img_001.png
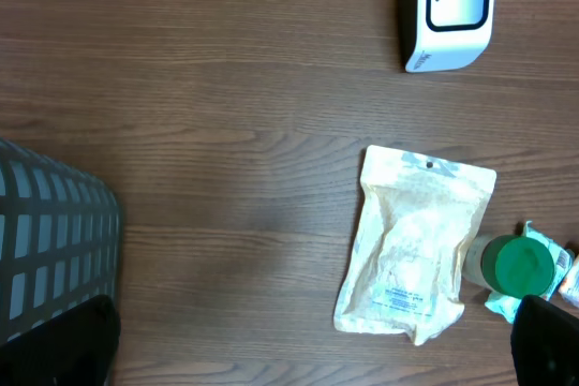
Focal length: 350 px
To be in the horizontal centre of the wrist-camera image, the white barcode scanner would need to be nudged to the left.
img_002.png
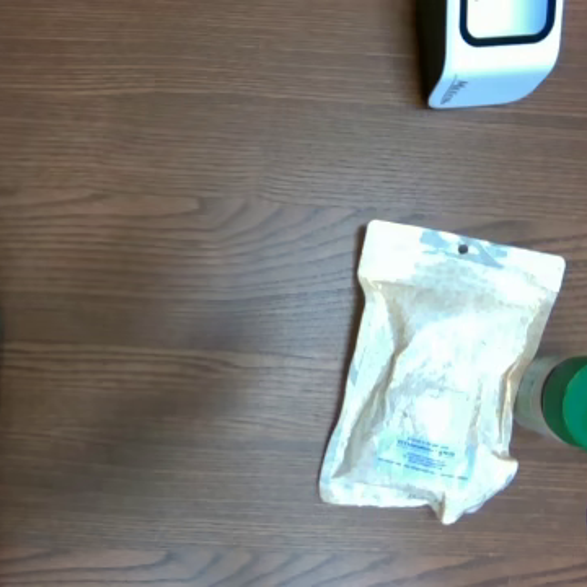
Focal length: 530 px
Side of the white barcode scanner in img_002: right.
